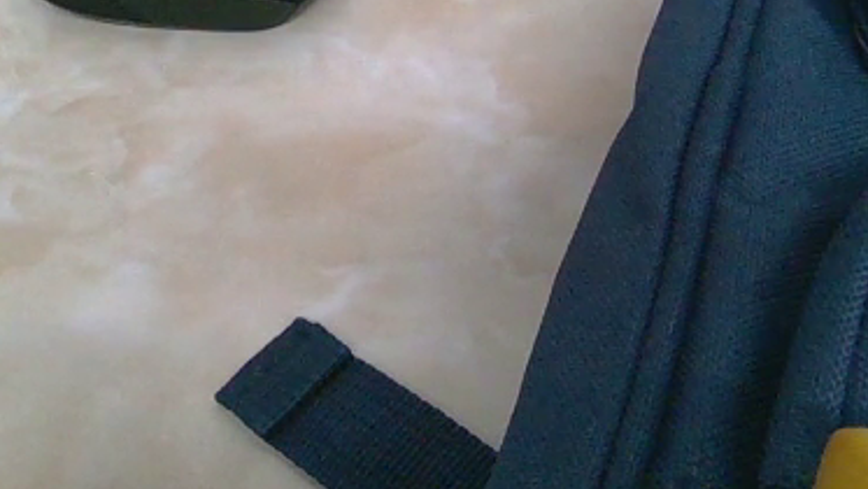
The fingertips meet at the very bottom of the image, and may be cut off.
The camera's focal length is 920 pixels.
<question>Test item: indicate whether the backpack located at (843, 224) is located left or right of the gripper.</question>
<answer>Right.</answer>
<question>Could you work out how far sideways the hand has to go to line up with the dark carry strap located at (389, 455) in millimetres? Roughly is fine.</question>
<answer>6 mm right.</answer>
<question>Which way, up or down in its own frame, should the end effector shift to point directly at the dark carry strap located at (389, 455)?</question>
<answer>Down.</answer>
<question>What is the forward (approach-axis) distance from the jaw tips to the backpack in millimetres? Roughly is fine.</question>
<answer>40 mm.</answer>
